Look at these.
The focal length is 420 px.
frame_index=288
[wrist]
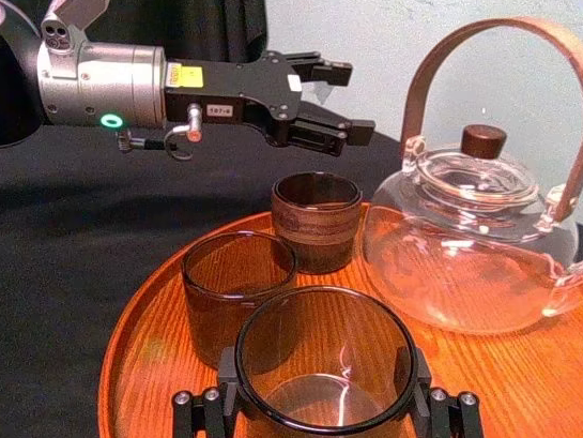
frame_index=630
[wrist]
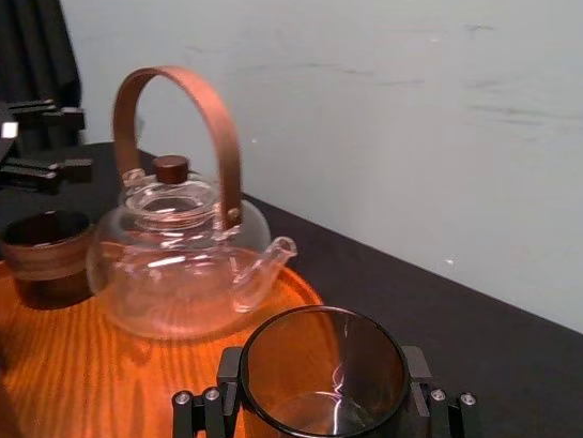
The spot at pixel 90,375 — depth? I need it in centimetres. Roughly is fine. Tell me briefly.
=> 28 centimetres.
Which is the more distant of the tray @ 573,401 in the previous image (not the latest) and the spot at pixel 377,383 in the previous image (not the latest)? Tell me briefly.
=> I'd go with the tray @ 573,401 in the previous image (not the latest).
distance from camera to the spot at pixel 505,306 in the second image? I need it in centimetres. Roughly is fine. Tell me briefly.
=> Somewhere near 37 centimetres.
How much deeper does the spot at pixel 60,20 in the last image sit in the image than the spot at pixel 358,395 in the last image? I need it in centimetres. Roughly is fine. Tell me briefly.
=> Something like 71 centimetres.
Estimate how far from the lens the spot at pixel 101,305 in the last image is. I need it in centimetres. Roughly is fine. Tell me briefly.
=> That's 32 centimetres.
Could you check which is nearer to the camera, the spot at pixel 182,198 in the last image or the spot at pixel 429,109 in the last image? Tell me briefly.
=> the spot at pixel 182,198 in the last image
